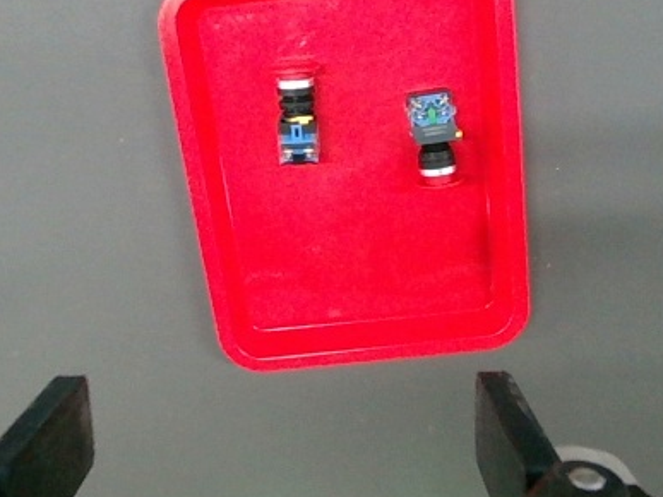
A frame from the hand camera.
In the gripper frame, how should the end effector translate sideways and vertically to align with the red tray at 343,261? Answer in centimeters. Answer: 2.4 to the right and 5.6 down
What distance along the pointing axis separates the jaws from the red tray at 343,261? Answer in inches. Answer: 16.1
